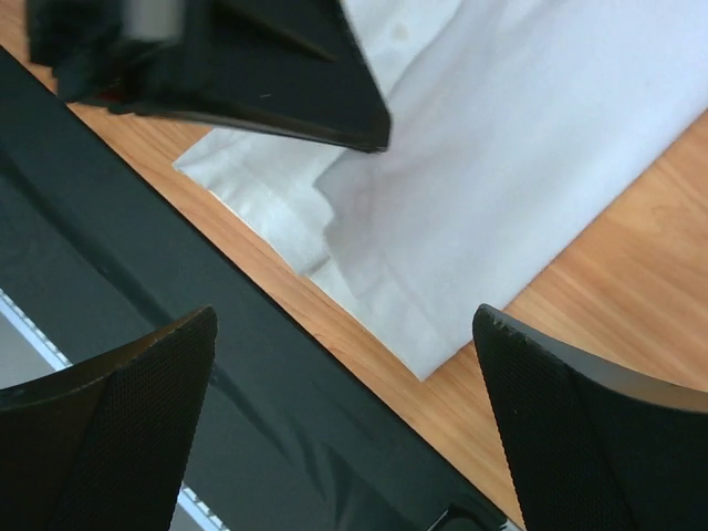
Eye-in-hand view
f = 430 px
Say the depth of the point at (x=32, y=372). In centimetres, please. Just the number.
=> 26.9
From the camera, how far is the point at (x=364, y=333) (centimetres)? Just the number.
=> 24.4
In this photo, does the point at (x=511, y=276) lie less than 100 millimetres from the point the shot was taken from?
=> No
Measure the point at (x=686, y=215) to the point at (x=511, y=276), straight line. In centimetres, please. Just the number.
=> 9.5
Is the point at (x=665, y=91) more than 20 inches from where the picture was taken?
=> No
